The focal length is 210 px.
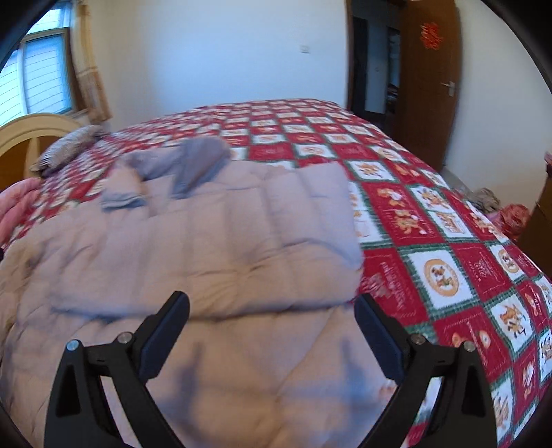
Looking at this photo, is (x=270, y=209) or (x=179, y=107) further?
(x=179, y=107)

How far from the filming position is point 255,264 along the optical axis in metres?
0.179

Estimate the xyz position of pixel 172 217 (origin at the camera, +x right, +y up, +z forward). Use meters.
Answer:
(-0.121, 0.022, 0.244)

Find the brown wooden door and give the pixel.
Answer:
(431, 75)

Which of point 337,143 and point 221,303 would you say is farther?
point 337,143

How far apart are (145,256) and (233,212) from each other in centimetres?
10.8

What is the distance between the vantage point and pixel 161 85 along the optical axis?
5.011 feet

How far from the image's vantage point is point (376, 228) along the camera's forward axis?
24.7 centimetres

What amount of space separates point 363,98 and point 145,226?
419.0 centimetres

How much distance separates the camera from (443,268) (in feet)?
0.624

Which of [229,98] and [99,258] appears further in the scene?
[229,98]

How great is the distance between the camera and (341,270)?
0.163 m

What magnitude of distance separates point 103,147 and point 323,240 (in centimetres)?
123.6

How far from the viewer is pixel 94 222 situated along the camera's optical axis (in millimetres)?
246

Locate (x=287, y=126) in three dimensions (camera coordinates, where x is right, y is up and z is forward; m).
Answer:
(0.058, 0.337, 0.593)

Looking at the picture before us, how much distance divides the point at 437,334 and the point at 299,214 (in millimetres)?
185

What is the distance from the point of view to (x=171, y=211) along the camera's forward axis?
0.266m

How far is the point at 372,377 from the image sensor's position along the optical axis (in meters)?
0.108

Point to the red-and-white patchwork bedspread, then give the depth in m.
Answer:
(448, 248), 0.211 m
